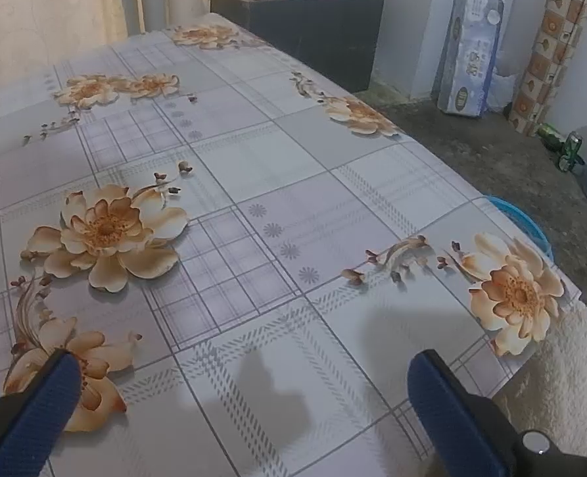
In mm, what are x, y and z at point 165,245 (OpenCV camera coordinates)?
(-86, 5, 263)

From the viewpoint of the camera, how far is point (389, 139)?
15.11 inches

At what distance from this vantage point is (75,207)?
279mm

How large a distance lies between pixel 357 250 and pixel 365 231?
2.1 centimetres

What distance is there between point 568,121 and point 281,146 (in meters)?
1.469

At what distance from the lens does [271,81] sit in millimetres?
449

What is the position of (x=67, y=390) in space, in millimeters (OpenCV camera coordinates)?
(-55, 38, 83)

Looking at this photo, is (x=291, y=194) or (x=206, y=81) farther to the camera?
(x=206, y=81)

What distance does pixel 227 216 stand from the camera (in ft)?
0.945

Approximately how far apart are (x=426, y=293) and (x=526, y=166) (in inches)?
46.64

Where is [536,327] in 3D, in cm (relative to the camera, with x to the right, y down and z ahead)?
(17.5, 6.1, 24.4)

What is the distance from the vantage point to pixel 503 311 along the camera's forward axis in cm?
25.1

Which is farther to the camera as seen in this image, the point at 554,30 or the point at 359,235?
the point at 554,30

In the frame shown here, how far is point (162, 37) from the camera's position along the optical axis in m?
0.548

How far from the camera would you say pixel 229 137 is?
1.174 ft

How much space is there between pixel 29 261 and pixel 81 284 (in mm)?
50

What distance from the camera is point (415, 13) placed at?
3.900ft

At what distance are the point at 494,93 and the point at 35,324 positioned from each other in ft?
5.259

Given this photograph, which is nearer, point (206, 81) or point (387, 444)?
point (387, 444)

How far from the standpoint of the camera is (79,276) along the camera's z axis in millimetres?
236

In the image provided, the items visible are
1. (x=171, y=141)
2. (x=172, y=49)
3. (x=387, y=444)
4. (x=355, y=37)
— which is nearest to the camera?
(x=387, y=444)

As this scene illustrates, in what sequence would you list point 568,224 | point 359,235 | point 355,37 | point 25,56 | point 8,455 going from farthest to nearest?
point 355,37 → point 568,224 → point 25,56 → point 359,235 → point 8,455

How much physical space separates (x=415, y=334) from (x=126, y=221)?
0.212 meters
